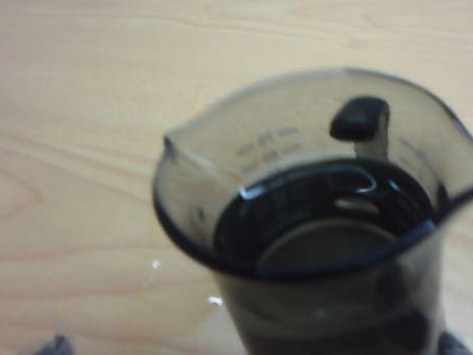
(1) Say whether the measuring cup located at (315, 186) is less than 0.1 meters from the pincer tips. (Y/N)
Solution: Y
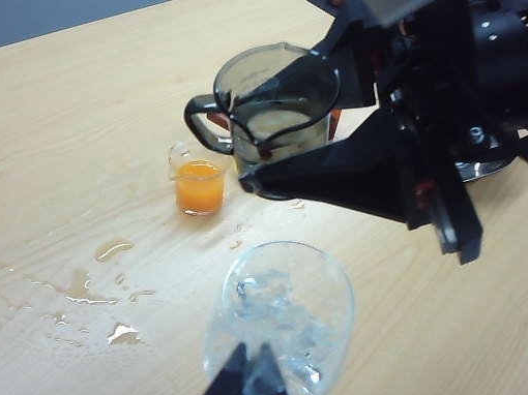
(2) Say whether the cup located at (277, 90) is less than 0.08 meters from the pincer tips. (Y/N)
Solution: N
